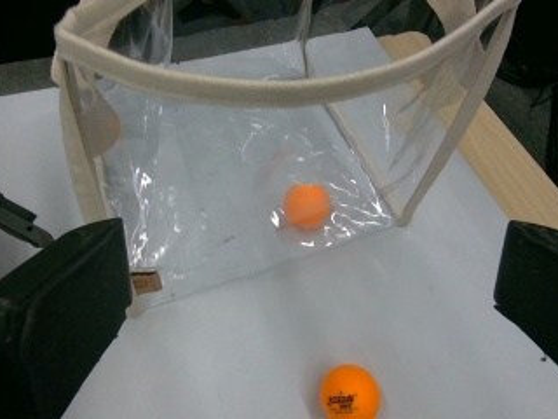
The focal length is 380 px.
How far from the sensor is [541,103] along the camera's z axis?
1.364 metres

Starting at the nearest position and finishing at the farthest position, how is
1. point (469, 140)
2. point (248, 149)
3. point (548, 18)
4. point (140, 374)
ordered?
point (140, 374) → point (248, 149) → point (469, 140) → point (548, 18)

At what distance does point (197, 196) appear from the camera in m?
0.344

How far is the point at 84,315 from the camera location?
66 millimetres

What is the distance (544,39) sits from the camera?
1305 mm

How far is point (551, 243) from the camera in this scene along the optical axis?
7.4 centimetres

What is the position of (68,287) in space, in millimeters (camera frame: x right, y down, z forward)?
(-34, 13, 62)

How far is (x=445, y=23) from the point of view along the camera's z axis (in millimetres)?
255

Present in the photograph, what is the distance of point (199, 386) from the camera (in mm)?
270

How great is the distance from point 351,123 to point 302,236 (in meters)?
0.141

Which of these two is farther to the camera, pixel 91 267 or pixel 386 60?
pixel 386 60

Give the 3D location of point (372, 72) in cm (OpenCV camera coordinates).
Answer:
(3.3, -4.8, 13.3)

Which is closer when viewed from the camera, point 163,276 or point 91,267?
point 91,267

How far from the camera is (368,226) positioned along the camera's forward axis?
1.123 feet

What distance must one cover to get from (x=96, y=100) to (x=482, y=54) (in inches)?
7.76

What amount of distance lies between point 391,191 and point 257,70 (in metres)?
0.202

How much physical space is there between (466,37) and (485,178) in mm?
294

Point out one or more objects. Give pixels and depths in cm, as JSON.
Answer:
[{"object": "bag", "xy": [260, 175], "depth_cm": 36.1}, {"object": "loose ball", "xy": [351, 391], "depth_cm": 24.1}]
